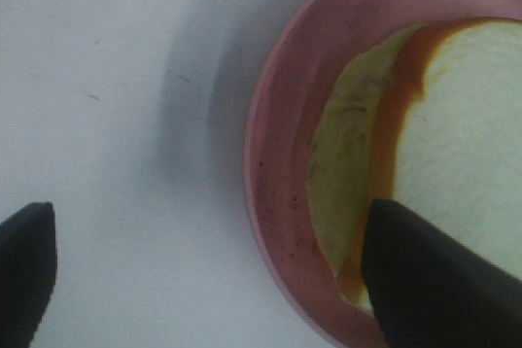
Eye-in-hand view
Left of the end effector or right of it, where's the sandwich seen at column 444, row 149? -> Right
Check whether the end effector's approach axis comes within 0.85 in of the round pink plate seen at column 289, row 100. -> No
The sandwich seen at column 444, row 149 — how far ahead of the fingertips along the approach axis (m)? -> 0.089 m
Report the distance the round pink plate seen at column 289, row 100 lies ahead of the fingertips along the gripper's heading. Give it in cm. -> 13.1 cm
